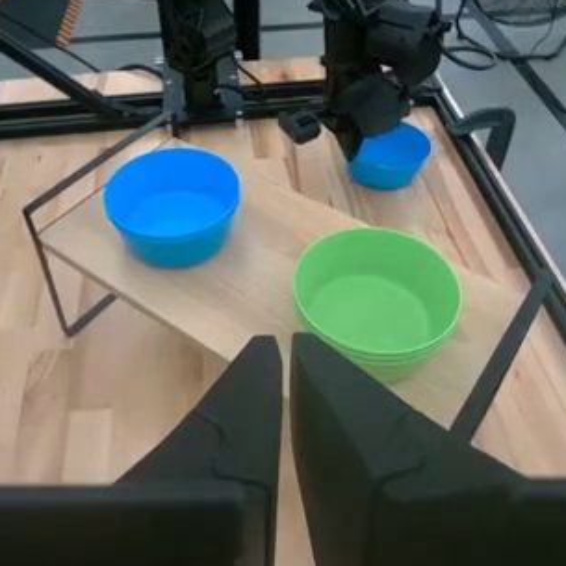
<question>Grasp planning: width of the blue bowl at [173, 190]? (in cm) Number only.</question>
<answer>12</answer>
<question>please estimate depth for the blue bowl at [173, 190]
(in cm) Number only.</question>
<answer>58</answer>
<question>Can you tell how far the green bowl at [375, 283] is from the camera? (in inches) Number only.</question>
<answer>19</answer>
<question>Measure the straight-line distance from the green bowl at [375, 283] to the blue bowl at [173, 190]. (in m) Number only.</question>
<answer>0.22</answer>
